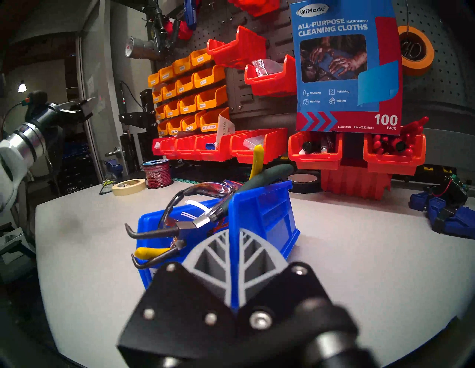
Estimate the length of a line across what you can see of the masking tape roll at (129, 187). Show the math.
Real size ≈ 11.0 cm
Edges: (112, 191), (145, 183)
Apparent size = sqrt((145 - 112)^2 + (191 - 183)^2) = 34 px
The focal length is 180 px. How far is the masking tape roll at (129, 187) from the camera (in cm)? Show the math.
Distance = focal length * real size / apparent size = 180 * 11.0 / 34 = 58.2 cm
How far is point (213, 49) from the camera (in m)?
0.431
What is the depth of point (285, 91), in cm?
39.1
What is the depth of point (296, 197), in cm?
43.3
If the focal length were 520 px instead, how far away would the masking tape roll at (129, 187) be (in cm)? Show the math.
Distance = focal length * real size / apparent size = 520 * 11.0 / 34 = 168.2 cm
